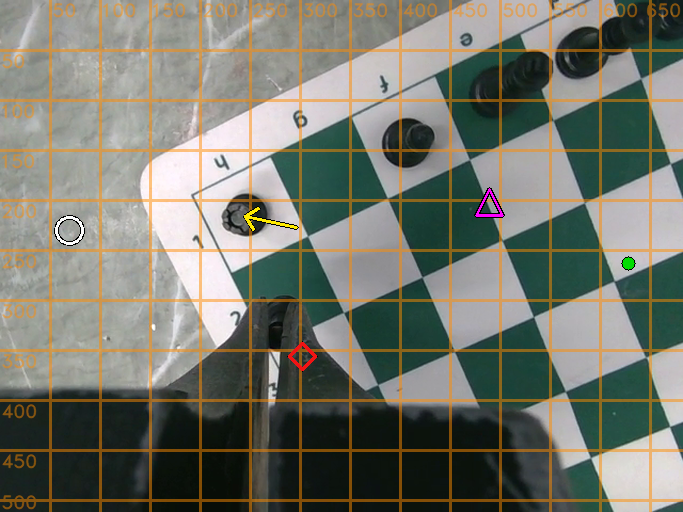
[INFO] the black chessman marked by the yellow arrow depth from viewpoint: 0.170 m
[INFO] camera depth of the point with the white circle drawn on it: 0.192 m
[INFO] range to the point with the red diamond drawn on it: 0.096 m
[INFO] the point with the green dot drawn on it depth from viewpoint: 0.206 m
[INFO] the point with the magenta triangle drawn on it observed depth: 0.199 m
